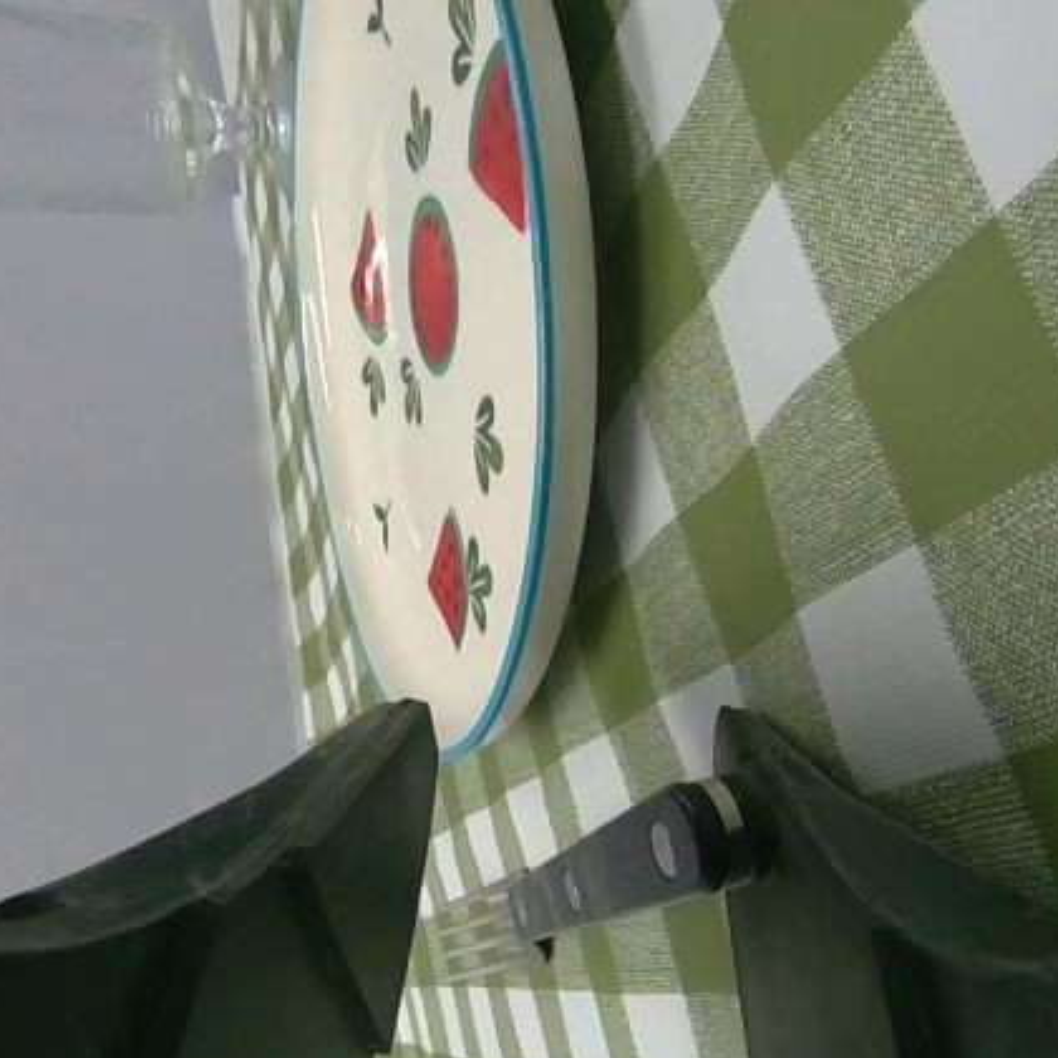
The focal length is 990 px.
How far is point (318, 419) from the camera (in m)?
0.32
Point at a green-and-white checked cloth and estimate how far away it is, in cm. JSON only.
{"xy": [996, 479], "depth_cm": 9.9}
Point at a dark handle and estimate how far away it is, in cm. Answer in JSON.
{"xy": [676, 845], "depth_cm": 12.6}
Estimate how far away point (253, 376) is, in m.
0.57
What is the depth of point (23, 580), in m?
0.48
